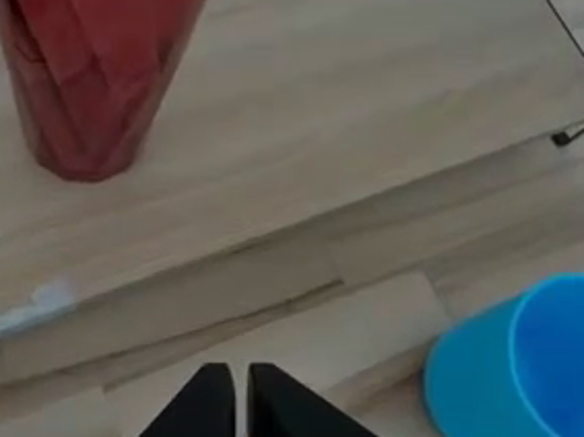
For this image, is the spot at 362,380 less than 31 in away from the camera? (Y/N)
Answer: Y.
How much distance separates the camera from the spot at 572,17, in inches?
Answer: 21.5 in.
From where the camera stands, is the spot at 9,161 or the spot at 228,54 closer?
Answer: The spot at 9,161.
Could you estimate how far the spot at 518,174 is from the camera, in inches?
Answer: 18.7 in.
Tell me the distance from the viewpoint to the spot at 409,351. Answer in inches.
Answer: 15.8 in.
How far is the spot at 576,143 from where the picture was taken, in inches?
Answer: 19.7 in.
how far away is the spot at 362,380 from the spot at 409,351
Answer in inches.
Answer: 1.4 in.
